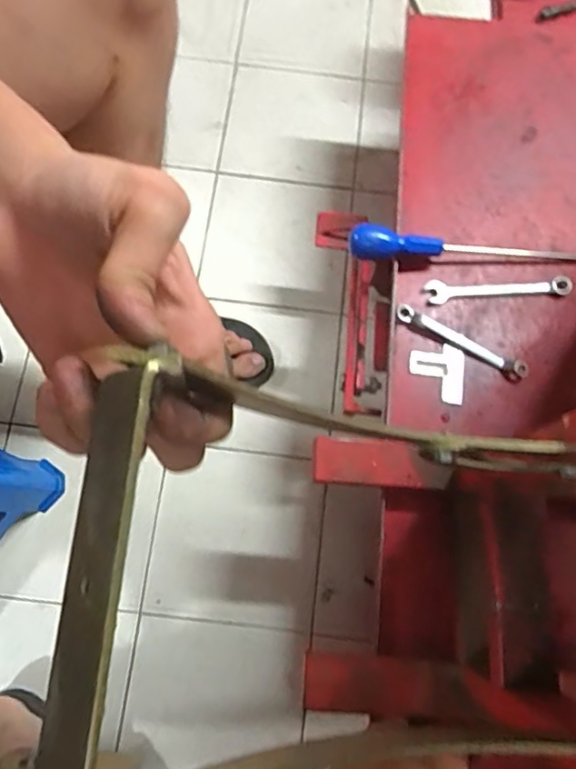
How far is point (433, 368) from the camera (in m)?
0.55
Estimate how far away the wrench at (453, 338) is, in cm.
55.6
